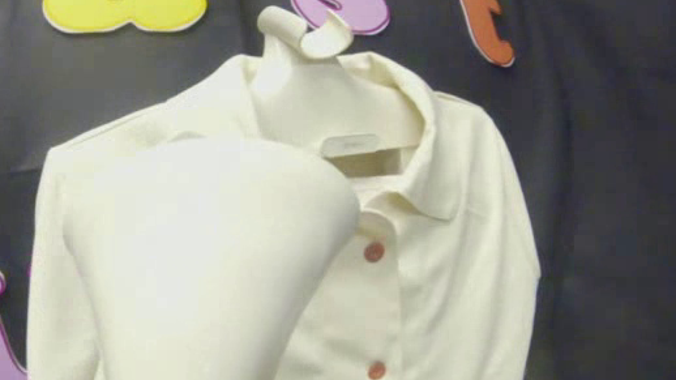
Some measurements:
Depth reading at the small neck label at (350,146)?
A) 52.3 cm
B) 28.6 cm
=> B) 28.6 cm
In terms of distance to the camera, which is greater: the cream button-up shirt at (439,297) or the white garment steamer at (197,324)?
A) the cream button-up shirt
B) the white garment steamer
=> A) the cream button-up shirt
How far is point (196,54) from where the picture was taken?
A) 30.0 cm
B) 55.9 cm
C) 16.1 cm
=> B) 55.9 cm
